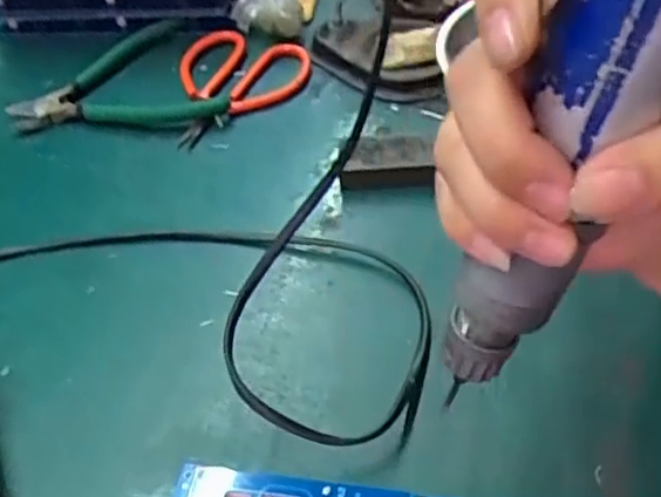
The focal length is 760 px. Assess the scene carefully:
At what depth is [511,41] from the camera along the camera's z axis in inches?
7.07

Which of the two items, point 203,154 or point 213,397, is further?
point 203,154

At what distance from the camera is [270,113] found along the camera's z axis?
1.658 ft

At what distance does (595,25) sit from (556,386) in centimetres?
19.7

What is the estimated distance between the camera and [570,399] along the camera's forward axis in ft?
1.088

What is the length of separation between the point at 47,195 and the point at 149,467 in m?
0.218

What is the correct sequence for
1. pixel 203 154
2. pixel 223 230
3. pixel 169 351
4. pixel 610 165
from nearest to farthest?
1. pixel 610 165
2. pixel 169 351
3. pixel 223 230
4. pixel 203 154

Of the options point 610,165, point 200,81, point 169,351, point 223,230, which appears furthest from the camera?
point 200,81

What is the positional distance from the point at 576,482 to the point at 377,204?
0.608 ft

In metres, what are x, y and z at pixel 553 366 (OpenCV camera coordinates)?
(0.100, 0.053, 0.337)

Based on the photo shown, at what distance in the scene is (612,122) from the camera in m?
0.190

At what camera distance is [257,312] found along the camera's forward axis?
0.391 m

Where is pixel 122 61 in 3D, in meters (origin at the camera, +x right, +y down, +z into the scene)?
(-0.150, -0.135, 0.552)

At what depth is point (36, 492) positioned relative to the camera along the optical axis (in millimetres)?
337

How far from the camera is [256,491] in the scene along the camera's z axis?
0.303 metres

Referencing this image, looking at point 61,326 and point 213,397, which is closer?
point 213,397

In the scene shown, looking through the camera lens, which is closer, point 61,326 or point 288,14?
point 61,326

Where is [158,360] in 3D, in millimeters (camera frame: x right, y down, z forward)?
(-86, 56, 380)

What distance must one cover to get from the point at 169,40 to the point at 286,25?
95mm

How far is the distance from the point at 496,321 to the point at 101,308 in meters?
0.237

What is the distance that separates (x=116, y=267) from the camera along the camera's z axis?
41.9 cm

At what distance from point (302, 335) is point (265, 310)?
0.089 ft

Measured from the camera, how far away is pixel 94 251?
0.428 m
